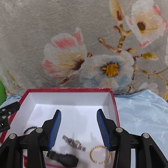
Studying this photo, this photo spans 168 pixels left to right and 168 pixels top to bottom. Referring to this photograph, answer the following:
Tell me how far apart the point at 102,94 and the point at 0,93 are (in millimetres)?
605

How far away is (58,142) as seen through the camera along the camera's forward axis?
9.75 inches

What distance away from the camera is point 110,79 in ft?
1.182

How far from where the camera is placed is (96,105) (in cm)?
35.9

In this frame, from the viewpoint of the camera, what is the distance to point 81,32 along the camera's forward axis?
0.257 meters

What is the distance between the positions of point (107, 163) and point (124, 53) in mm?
343

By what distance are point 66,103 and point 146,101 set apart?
0.347m

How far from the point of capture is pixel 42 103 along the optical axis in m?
0.381

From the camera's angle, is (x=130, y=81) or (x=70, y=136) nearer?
(x=70, y=136)

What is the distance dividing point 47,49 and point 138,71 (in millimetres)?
351

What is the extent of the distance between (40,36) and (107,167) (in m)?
0.450

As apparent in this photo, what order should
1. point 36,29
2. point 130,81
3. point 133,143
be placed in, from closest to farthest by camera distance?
point 133,143 < point 36,29 < point 130,81

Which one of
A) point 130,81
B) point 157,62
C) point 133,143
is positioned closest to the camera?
point 133,143

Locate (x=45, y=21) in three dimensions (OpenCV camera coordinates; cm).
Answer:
(-11.5, -19.7, 22.9)

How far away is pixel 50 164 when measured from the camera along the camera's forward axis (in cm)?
18.5

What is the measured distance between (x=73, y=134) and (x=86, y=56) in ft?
0.868

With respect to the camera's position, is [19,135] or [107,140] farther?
[19,135]

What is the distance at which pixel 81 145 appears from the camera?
0.241 metres

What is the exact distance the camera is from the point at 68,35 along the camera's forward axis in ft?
0.857

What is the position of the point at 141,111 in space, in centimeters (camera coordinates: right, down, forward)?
(22.9, 10.5, 31.5)

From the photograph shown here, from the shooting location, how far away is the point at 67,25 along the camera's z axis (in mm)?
239

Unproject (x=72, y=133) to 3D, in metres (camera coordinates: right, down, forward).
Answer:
(-0.036, 0.160, 0.275)

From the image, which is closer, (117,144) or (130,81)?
(117,144)
